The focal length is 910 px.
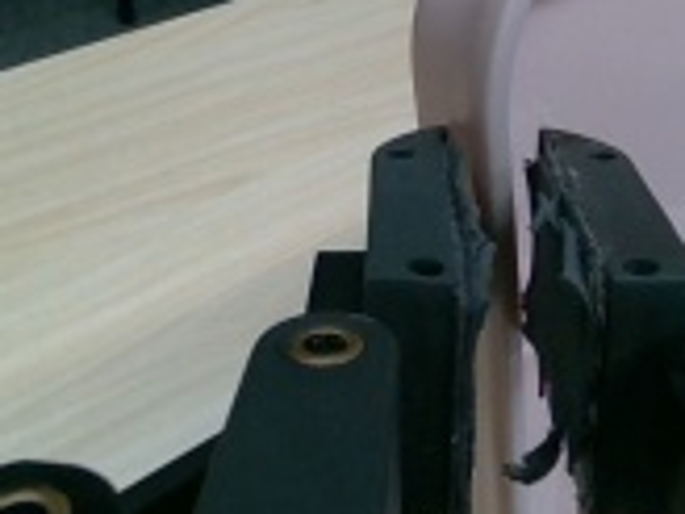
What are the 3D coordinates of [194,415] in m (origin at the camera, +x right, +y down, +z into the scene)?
(-0.053, 0.057, 0.346)

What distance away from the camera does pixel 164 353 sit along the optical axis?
36.1cm

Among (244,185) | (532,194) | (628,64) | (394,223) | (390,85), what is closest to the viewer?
(394,223)

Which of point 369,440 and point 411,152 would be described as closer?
point 369,440

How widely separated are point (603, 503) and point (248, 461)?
0.120 ft

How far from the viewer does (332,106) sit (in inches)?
17.57

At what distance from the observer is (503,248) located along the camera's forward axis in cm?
11.3

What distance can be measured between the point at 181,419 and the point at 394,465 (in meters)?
0.29

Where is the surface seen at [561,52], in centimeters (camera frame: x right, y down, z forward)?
(3.6, -3.3, 14.2)

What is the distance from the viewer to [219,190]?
1.346ft

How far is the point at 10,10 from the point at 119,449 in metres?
1.24

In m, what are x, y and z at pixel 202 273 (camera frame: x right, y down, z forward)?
(-0.057, 0.006, 0.384)

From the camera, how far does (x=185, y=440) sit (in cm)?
34.0

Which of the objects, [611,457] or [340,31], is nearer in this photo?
[611,457]

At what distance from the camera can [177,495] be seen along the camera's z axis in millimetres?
70

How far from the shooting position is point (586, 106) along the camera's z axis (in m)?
0.15

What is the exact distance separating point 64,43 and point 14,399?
3.704 ft

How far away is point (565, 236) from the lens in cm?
8.8

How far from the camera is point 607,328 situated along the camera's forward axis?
0.250ft

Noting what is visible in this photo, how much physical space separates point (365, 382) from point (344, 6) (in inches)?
17.75

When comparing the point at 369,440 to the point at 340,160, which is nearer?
the point at 369,440

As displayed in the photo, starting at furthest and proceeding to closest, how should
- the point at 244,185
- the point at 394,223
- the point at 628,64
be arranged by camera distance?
the point at 244,185 > the point at 628,64 > the point at 394,223
